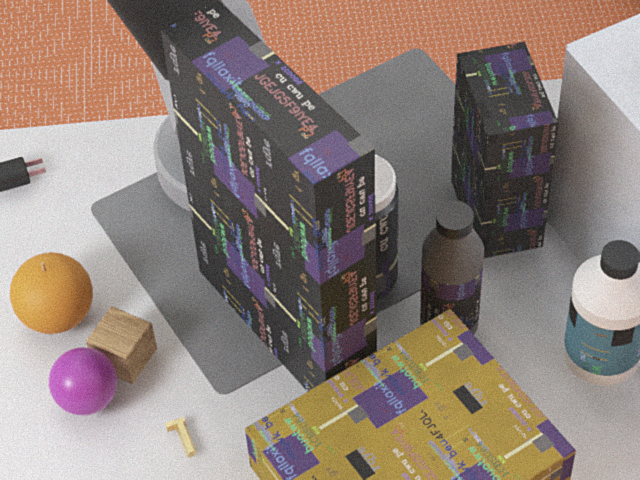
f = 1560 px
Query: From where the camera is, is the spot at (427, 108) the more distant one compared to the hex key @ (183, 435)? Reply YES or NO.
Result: YES
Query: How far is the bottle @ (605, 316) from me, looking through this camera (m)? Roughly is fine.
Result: 1.3 m
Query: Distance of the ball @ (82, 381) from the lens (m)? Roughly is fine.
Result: 1.3 m
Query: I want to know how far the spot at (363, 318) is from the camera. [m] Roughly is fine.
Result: 1.2 m
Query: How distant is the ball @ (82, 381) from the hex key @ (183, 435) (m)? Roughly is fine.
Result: 0.1 m
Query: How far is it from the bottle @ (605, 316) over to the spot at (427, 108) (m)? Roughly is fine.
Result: 0.4 m
